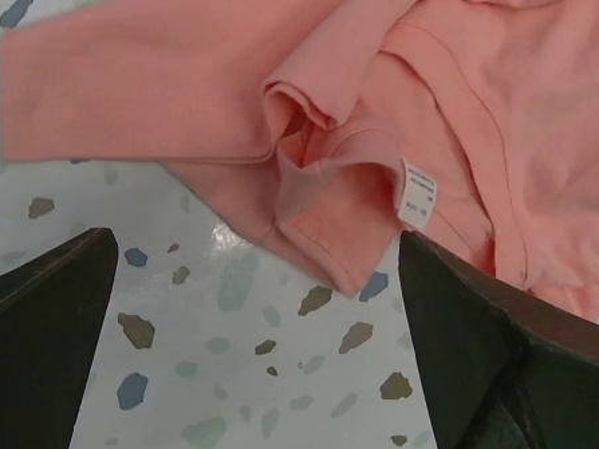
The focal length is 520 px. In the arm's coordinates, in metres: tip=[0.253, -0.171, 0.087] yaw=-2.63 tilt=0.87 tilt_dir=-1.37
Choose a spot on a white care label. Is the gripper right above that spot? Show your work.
White care label: pixel (420, 186)
Going straight down, the gripper lands at: (196, 206)
Error right in the image ~ 0.098 m
Error up in the image ~ 0.008 m
Image right, in the arm's axes = (cos(yaw), sin(yaw)) = (cos(-2.63), sin(-2.63)) = (-0.872, -0.490)
Image up, in the arm's axes = (-sin(yaw), cos(yaw)) = (0.490, -0.872)
Move = error right * image right + error up * image up = 0.098 * (-0.872, -0.490) + 0.008 * (0.490, -0.872) = (-0.082, -0.055) m
New position = tip + move = (0.253, -0.171) + (-0.082, -0.055) = (0.171, -0.226) m
Distance to move = sqrt((-0.082)**2 + (-0.055)**2) = 0.099 m
Lined up (within 0.02 m)? 0.099 >= 0.02, so no
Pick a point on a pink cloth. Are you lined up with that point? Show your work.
Pink cloth: pixel (495, 28)
Going straight down, the gripper lands at: (196, 206)
Error right in the image ~ 0.145 m
Error up in the image ~ 0.085 m
Image right, in the arm's axes = (cos(yaw), sin(yaw)) = (cos(-2.63), sin(-2.63)) = (-0.872, -0.490)
Image up, in the arm's axes = (-sin(yaw), cos(yaw)) = (0.490, -0.872)
Move = error right * image right + error up * image up = 0.145 * (-0.872, -0.490) + 0.085 * (0.490, -0.872) = (-0.085, -0.145) m
New position = tip + move = (0.253, -0.171) + (-0.085, -0.145) = (0.168, -0.316) m
Distance to move = sqrt((-0.085)**2 + (-0.145)**2) = 0.168 m
Lined up (within 0.02 m)? 0.168 >= 0.02, so no
